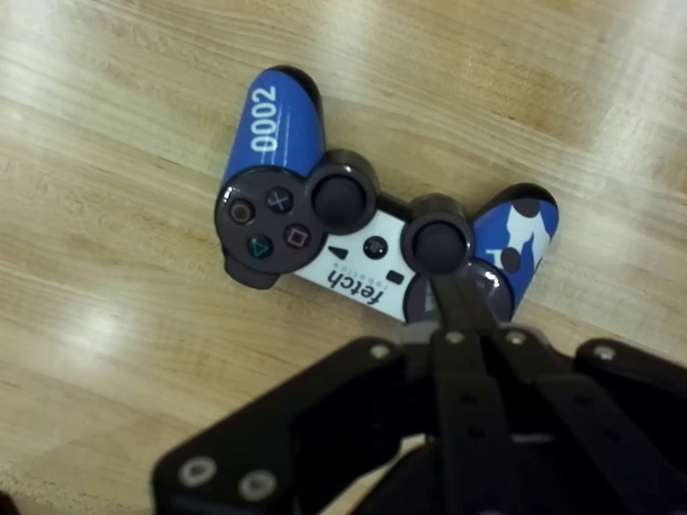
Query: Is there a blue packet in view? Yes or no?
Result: no
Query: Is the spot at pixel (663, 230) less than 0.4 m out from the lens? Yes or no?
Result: yes
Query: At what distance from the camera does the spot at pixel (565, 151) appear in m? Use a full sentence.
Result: Seen from the camera, the spot at pixel (565, 151) lies at a depth of 0.255 m.
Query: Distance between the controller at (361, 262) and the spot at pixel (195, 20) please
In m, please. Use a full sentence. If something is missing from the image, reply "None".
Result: A string stretched from the controller at (361, 262) to the spot at pixel (195, 20) would measure 0.136 m.
